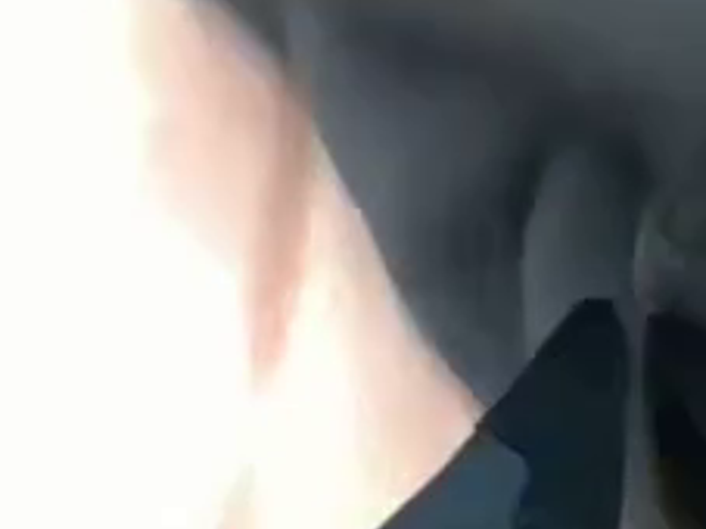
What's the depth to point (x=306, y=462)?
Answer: 6.1 inches
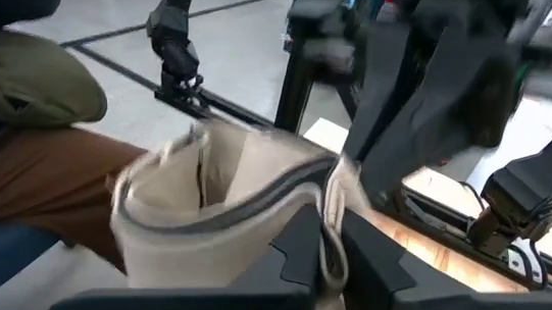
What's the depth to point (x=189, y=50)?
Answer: 23.8 inches
